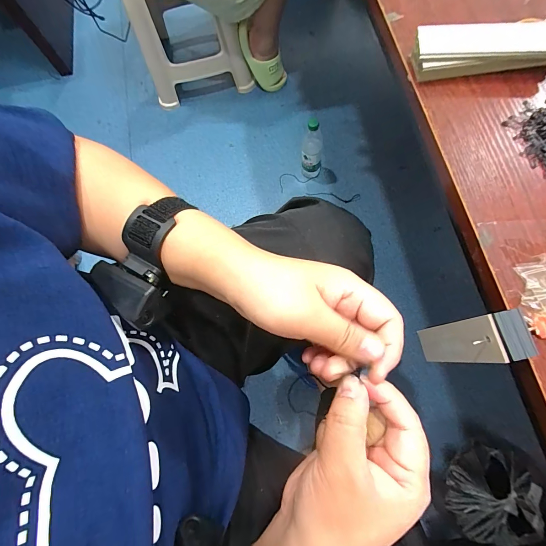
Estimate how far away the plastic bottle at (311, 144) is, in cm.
93.9
